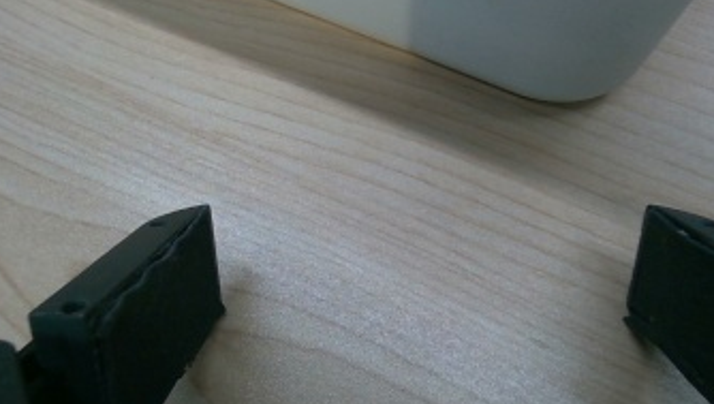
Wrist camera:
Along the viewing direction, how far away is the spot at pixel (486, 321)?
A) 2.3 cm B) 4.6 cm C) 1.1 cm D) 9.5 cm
D) 9.5 cm
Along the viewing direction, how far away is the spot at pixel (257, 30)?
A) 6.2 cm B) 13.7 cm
B) 13.7 cm
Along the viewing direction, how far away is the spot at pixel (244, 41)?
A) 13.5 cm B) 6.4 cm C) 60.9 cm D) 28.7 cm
A) 13.5 cm
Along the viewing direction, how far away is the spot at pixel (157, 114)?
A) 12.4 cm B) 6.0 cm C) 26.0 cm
A) 12.4 cm
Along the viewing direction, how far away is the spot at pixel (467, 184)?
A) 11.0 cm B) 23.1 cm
A) 11.0 cm
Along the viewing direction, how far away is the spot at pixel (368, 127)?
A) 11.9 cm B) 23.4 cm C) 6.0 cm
A) 11.9 cm
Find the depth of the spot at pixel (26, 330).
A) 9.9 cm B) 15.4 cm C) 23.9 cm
A) 9.9 cm
